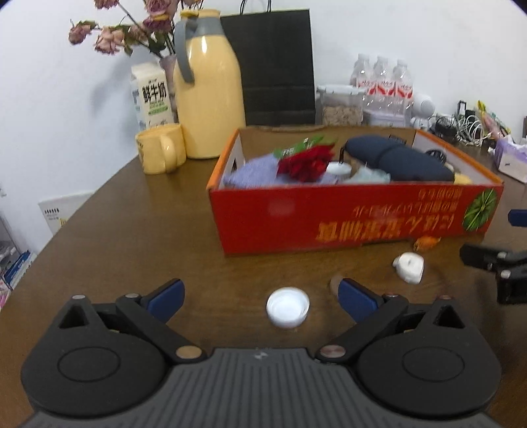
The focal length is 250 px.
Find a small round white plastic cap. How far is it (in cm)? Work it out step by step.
Pixel: (287, 307)
Edges: (265, 307), (309, 307)
Size in the image = 309 − 265 = 44 px
Actual size ≈ 3.0 cm
Distance from the camera = focal length × actual size / size in the image = 250 × 3.0 / 44 = 17.0 cm
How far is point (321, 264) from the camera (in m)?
0.212
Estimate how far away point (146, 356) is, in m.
0.053
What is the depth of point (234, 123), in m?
0.463
